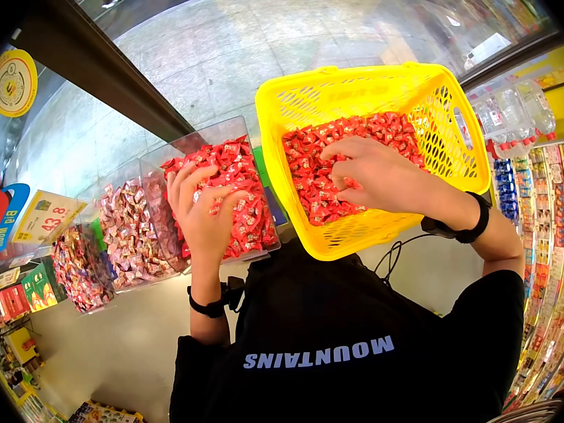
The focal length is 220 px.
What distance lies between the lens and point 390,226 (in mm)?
335

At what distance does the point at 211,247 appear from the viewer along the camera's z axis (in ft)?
0.929

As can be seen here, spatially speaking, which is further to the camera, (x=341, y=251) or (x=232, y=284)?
(x=232, y=284)

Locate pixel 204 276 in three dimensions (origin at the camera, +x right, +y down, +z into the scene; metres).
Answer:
(-0.118, 0.096, 0.302)

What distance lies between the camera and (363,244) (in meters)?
0.319

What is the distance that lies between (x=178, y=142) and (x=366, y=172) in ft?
1.442

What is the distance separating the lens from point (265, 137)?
308 millimetres

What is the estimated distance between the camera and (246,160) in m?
0.486

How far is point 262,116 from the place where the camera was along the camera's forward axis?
30.5cm

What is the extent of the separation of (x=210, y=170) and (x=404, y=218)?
0.331 meters

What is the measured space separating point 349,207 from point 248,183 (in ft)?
0.767

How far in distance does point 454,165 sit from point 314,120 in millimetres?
388

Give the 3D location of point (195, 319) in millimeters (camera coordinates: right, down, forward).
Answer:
(-168, 205, 354)

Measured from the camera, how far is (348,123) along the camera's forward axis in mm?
509

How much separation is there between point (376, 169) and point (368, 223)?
0.188m

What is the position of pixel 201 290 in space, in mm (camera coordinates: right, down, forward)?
(-130, 125, 313)

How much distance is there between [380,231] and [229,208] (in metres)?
0.241

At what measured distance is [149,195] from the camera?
0.468 meters

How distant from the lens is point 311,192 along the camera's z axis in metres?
0.504
